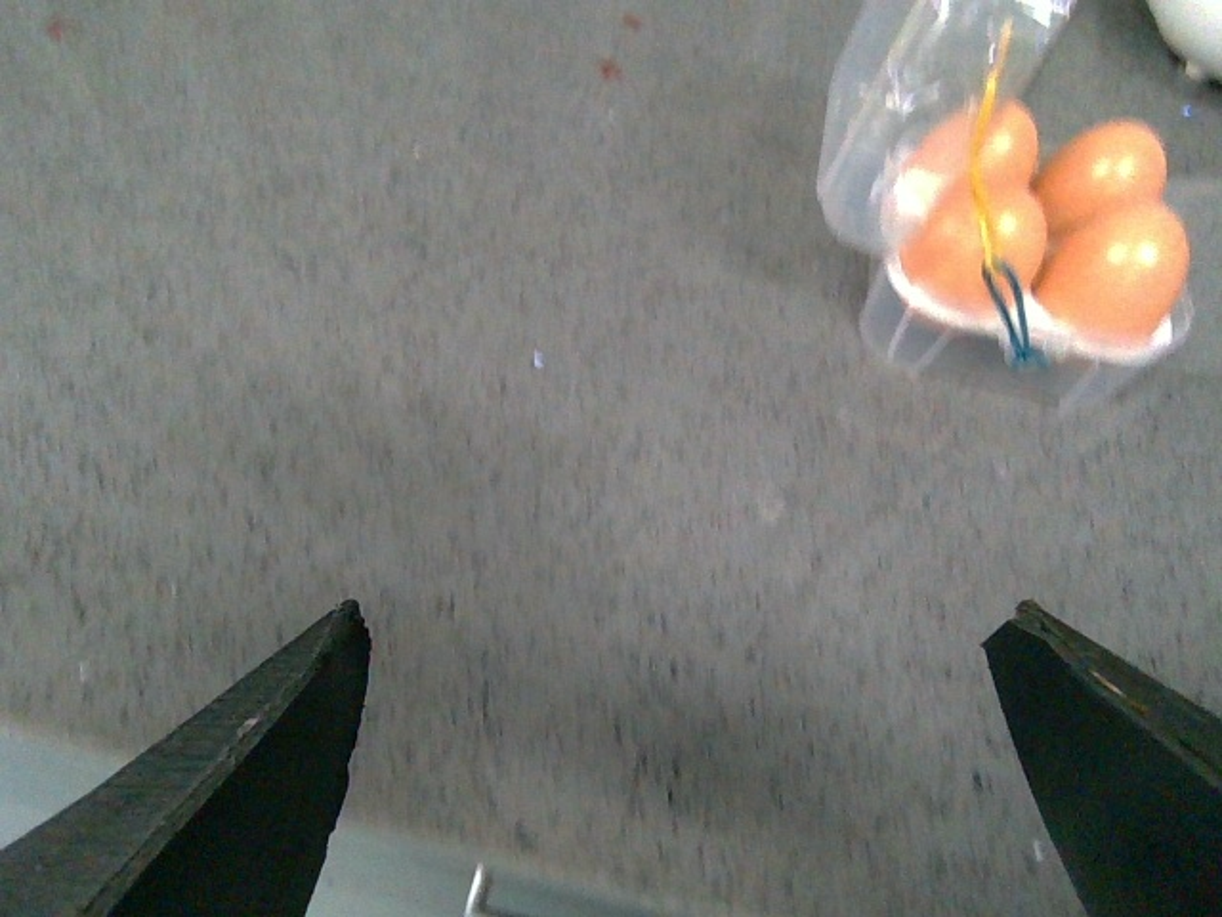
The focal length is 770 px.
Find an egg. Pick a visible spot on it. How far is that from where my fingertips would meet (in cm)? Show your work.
Where the fingertips would meet: pixel (676, 631), depth: about 10.2 cm
Egg: pixel (1114, 277), depth: about 23.3 cm
Ahead = object depth - fingertip depth = 23.3 - 10.2 = 13.1 cm
Right of the fingertips: about 14.7 cm
Down from the fingertips: about -8.1 cm
Straight-line distance = sqrt(ahead^2 + right^2 + down^2) = sqrt(13.1^2 + 14.7^2 + (-8.1)^2) = 21.3 cm
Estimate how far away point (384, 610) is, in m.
0.210
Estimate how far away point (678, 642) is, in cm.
21.1
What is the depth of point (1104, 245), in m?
0.235
